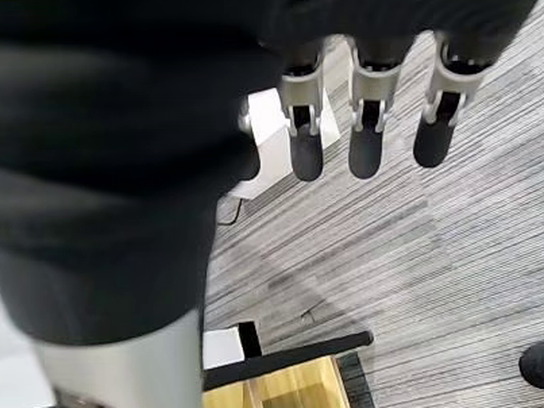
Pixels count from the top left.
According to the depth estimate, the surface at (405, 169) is 70.8 centimeters from the camera.
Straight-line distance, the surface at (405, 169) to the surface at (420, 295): 20.9 centimeters.
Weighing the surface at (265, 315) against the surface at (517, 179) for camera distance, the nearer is the surface at (517, 179).
